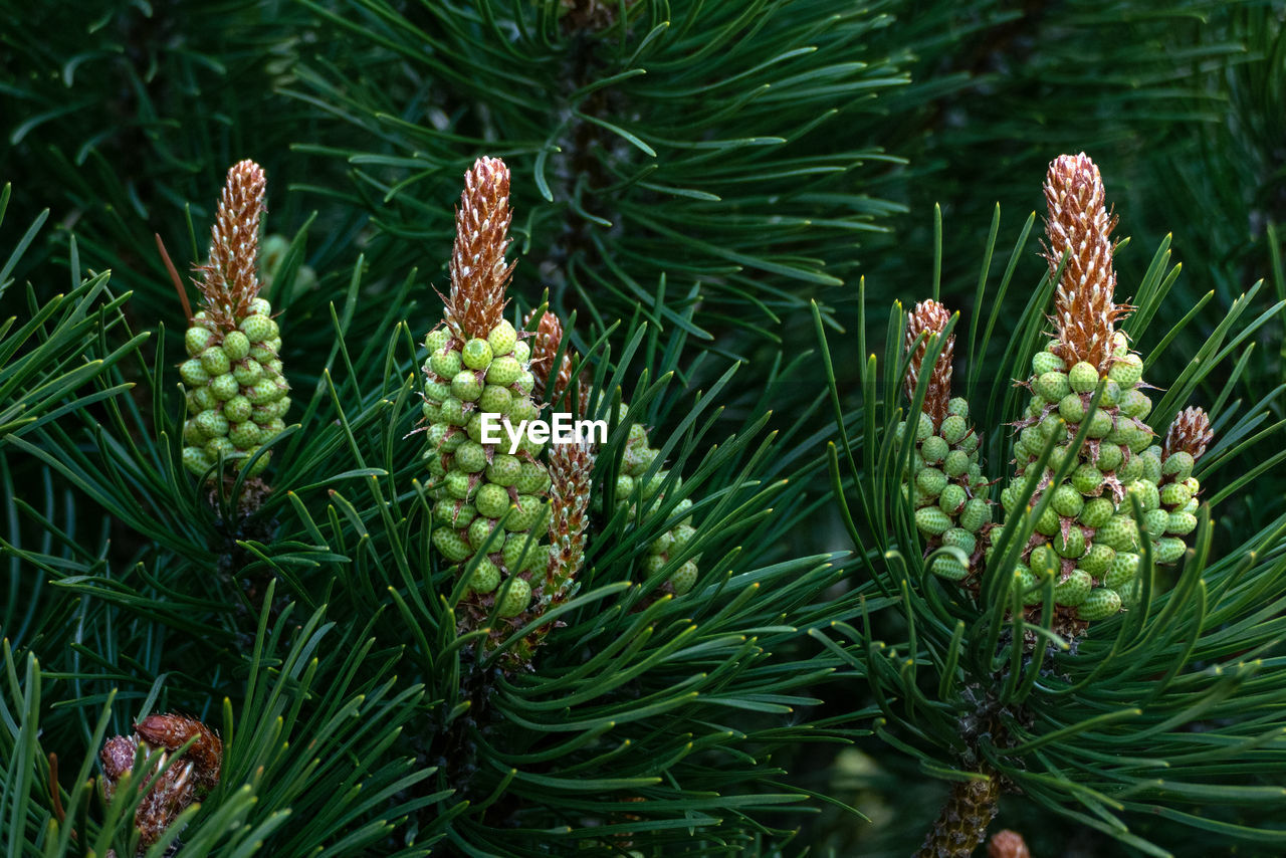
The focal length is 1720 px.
1. Tell me the width of the pine cone bud located at [469, 405] in the real world. Reply in plain English.
In reality, the pine cone bud located at [469, 405] is 17 mm wide.
2. The pine cone bud located at [469, 405]: how long? Reply in plain English.
The longest side of the pine cone bud located at [469, 405] is approximately 75 mm.
3. Range to the pine cone bud located at [469, 405]? Reply in plain English.
Measured from the camera, the pine cone bud located at [469, 405] is 271 mm away.
